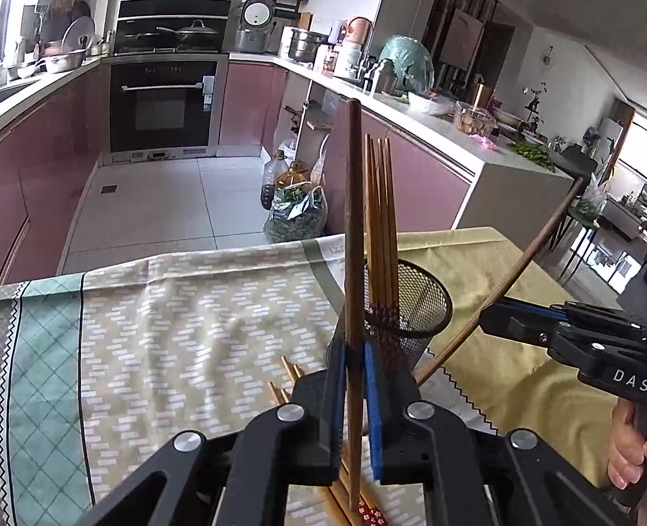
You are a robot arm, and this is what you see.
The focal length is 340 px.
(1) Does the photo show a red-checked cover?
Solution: no
(2) Is the gap between the camera and the patterned beige-and-teal tablecloth at 175,345 smaller than 1.7 ft? Write "not visible" for anything that's not in the picture.
Solution: yes
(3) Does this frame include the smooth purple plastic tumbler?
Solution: no
(4) In terms of depth, which comes first from the camera: the surface at 437,18 or the surface at 116,74?
Solution: the surface at 116,74
